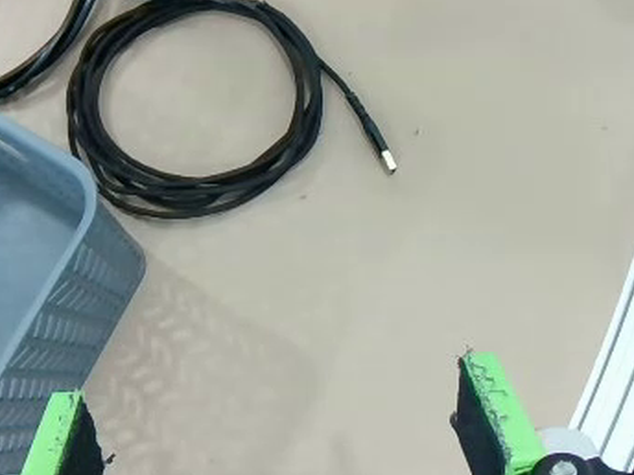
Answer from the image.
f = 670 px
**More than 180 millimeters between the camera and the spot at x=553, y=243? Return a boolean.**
True

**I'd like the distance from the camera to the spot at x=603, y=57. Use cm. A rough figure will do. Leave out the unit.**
43

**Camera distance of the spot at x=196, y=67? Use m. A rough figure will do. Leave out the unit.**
0.43

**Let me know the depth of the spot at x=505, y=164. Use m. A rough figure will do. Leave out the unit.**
0.41

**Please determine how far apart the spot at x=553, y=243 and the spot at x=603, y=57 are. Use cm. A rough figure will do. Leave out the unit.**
14

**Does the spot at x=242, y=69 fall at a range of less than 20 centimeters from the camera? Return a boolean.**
False

